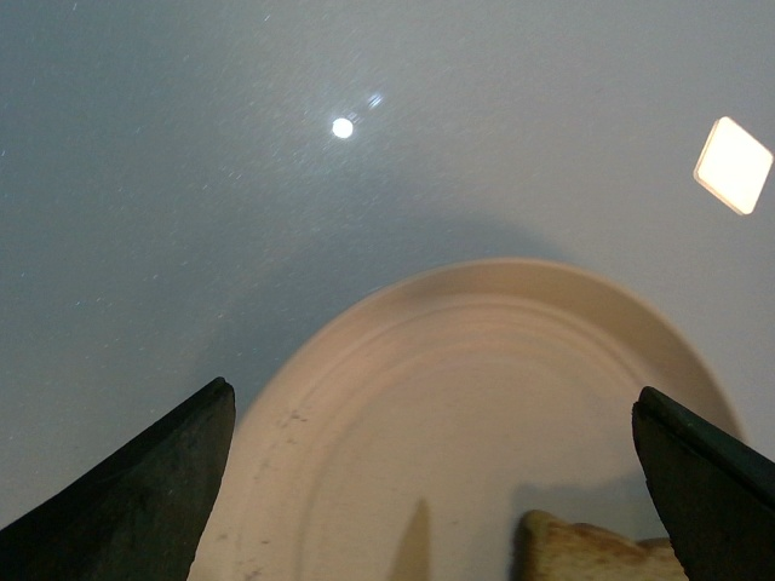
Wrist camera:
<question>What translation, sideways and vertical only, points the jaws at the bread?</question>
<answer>Move the gripper 7.2 centimeters to the right and 10.5 centimeters down.</answer>
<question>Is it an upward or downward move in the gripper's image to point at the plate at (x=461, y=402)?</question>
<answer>It has to go down to point at the plate.</answer>
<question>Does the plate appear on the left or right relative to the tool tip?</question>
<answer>right</answer>
